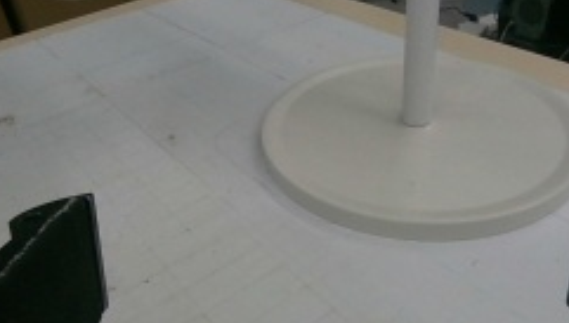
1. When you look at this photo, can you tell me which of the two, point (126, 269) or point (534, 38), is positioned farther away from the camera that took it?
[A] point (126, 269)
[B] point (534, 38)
[B] point (534, 38)
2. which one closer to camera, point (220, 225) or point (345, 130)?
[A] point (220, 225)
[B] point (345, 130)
[A] point (220, 225)
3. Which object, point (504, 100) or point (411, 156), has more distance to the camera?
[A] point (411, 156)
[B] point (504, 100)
[B] point (504, 100)
